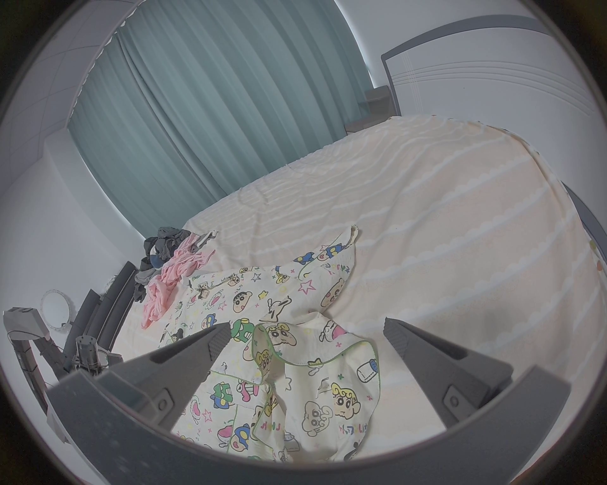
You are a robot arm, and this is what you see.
<question>Guess how far the point at (328, 194) is from the lens.
(A) 1.59 m (B) 0.89 m (C) 0.50 m (D) 0.28 m</question>
<answer>C</answer>
<question>what is distance of the point at (217, 182) to the camera
(A) 6.43 m (B) 3.89 m (C) 2.36 m (D) 1.43 m</question>
<answer>D</answer>
<question>What's nearer the camera in this picture, the point at (239, 357) or the point at (365, 355)?
(A) the point at (239, 357) (B) the point at (365, 355)</question>
<answer>B</answer>
<question>For the point at (216, 297) and the point at (377, 273), how much farther from the camera is the first?
(A) 0.12 m (B) 0.24 m (C) 0.17 m (D) 0.34 m</question>
<answer>A</answer>
<question>Estimate the distance from the camera to the point at (285, 98).
(A) 2.46 m (B) 1.55 m (C) 0.98 m</question>
<answer>C</answer>
<question>What is the distance between the point at (365, 355) and the point at (285, 98), measured point to point?
(A) 1.49 m (B) 2.99 m (C) 6.00 m (D) 0.74 m</question>
<answer>A</answer>
